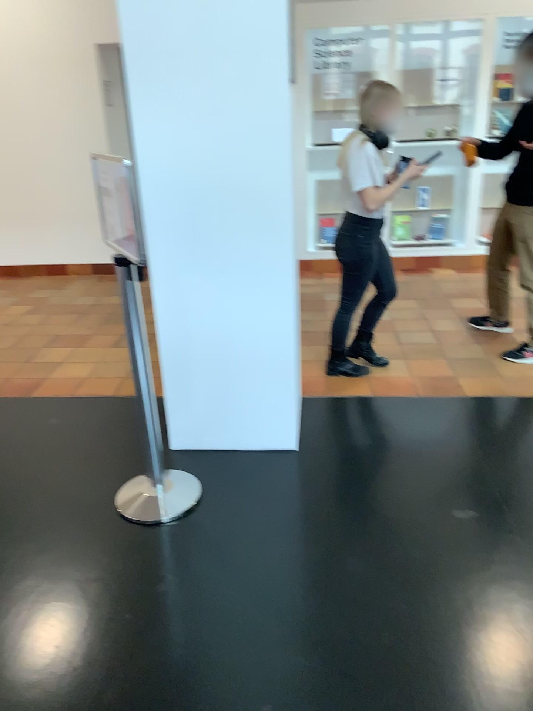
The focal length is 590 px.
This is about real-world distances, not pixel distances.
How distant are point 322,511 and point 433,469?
0.58 meters

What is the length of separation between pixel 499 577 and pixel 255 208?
162 centimetres

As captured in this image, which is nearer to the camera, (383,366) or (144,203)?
(144,203)

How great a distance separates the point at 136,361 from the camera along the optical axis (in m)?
2.24

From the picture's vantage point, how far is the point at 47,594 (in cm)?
200

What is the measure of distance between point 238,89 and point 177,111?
249 millimetres

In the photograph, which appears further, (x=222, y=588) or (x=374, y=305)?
(x=374, y=305)

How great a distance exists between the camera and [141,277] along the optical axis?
7.05 feet

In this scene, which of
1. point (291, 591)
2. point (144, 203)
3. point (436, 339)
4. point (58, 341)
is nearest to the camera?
point (291, 591)

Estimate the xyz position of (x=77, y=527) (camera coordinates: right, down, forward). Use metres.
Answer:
(-0.74, 0.71, 2.32)

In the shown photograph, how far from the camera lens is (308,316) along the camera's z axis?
4.60m

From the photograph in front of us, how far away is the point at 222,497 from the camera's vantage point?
2475 mm

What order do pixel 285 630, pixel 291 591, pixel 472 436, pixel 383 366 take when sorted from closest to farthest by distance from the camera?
pixel 285 630
pixel 291 591
pixel 472 436
pixel 383 366

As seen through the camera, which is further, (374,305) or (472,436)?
(374,305)

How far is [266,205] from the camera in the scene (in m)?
2.36

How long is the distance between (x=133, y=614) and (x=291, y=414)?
45.2 inches

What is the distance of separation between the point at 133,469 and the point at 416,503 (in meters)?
1.26

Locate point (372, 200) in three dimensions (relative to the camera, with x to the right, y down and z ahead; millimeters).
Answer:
(539, -746, 2977)

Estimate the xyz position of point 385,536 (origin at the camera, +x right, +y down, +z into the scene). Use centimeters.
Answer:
(45, 71, 221)

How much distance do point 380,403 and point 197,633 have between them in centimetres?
174

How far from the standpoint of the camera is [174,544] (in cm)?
220

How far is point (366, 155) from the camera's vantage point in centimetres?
292

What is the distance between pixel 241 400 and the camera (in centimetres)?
270
